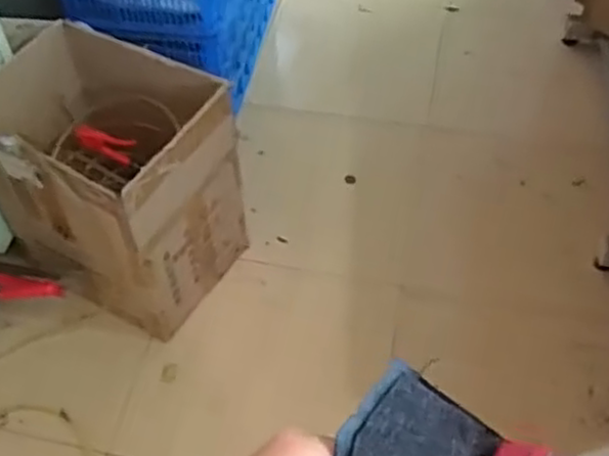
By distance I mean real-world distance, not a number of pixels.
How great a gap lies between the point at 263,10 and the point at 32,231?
0.90 m

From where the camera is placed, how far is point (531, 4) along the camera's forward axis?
6.592ft

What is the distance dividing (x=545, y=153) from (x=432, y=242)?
1.206 feet

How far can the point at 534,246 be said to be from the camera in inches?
62.44

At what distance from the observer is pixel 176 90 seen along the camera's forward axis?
1384 mm

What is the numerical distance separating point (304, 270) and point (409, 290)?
221mm

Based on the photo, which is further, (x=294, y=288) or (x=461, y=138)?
(x=461, y=138)

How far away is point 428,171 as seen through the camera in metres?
1.75

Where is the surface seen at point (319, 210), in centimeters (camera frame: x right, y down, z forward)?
(3.3, -4.0, 166.5)

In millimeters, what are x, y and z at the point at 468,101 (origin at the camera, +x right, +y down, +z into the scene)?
(398, -309, 1854)

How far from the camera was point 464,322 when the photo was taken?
1.53 m

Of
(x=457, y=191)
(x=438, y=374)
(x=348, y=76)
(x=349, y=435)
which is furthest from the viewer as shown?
(x=348, y=76)

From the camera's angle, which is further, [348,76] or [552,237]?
[348,76]

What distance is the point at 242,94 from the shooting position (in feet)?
6.05

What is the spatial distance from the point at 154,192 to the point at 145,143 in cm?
36.5

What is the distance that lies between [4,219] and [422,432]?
1375 mm

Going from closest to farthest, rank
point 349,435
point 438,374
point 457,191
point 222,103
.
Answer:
point 349,435, point 222,103, point 438,374, point 457,191

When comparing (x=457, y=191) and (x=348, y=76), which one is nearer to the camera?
(x=457, y=191)

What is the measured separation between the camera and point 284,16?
2.04m

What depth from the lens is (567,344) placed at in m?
1.51

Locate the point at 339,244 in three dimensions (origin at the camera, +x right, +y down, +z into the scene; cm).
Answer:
(7.4, 3.7, 159.8)

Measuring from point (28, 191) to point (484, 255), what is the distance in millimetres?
927

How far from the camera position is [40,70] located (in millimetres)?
1375
